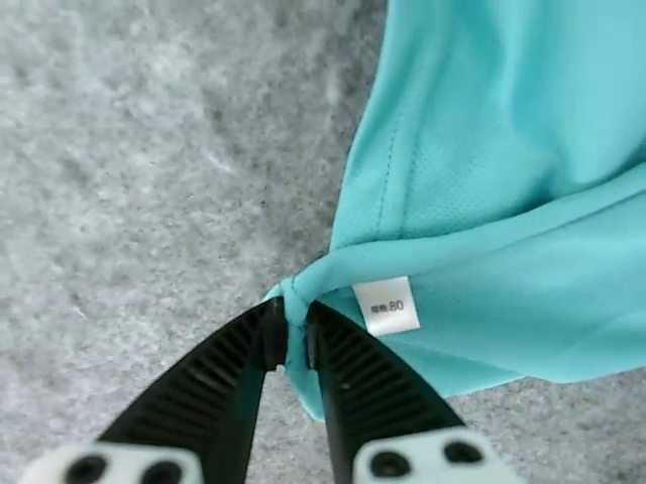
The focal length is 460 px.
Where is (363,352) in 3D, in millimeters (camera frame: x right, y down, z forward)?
(12, 26, 105)

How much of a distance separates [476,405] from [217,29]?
143 millimetres

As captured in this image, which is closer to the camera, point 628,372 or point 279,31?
point 279,31

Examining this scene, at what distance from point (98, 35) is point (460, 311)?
12.4 centimetres

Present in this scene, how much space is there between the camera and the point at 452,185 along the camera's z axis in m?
0.120

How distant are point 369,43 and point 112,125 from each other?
0.070m

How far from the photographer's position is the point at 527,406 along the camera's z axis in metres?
0.158

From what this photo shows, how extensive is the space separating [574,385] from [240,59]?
14.7 centimetres

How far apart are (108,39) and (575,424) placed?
189 mm

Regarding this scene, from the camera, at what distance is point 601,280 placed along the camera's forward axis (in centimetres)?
13.0

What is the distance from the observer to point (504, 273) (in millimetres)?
131

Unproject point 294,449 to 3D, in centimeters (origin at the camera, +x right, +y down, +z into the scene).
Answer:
(-0.6, 7.7, 16.8)

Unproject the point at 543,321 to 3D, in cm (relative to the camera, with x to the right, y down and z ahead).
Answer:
(7.0, 2.5, 13.7)

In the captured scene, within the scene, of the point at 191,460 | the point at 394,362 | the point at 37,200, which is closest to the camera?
the point at 191,460

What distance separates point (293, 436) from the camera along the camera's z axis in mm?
165

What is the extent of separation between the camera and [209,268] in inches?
5.46

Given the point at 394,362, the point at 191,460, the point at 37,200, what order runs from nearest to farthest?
the point at 191,460, the point at 394,362, the point at 37,200

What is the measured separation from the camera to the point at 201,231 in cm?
13.4

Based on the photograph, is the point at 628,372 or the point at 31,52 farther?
the point at 628,372

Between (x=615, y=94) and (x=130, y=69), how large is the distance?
0.117 metres

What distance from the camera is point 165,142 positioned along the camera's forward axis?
0.407 feet

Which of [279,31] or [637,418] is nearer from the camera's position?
[279,31]

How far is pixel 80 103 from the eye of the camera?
12.1cm
